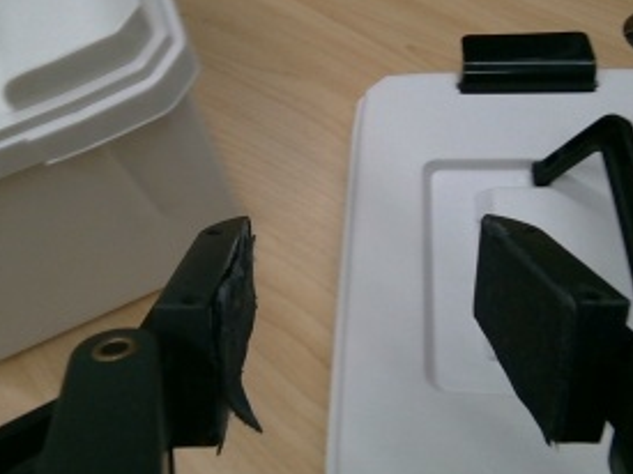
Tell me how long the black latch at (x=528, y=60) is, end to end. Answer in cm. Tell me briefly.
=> around 6.5 centimeters
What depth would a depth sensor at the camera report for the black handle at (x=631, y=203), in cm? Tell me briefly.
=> That's 16.0 centimeters.
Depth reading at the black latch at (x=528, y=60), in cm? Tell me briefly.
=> It's 26.0 centimeters away.
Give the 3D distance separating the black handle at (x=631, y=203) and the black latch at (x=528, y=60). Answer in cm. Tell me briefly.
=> It's about 12.7 centimeters.
